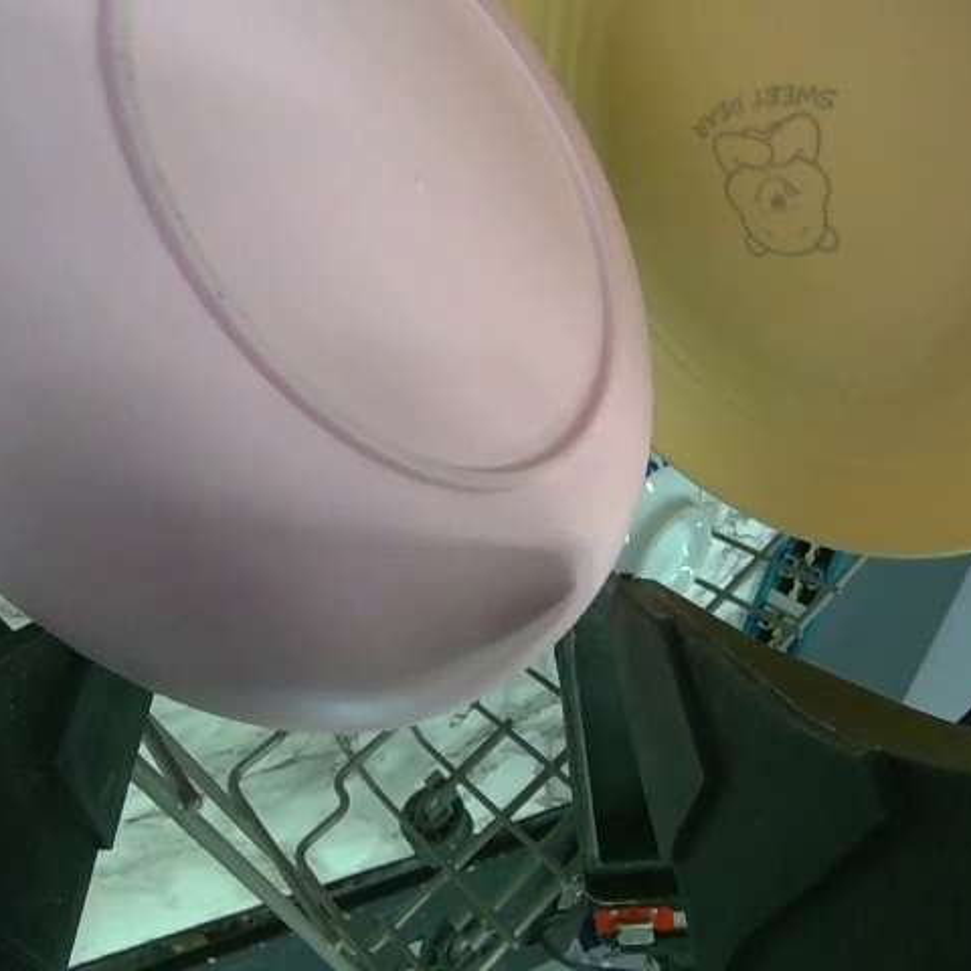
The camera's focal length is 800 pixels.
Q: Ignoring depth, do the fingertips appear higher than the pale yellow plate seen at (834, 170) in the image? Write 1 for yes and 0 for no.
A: 0.
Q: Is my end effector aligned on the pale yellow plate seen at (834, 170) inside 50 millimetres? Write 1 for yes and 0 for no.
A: 0
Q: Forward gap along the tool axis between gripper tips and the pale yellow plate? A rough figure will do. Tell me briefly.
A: Roughly 98 millimetres ahead of the tips.
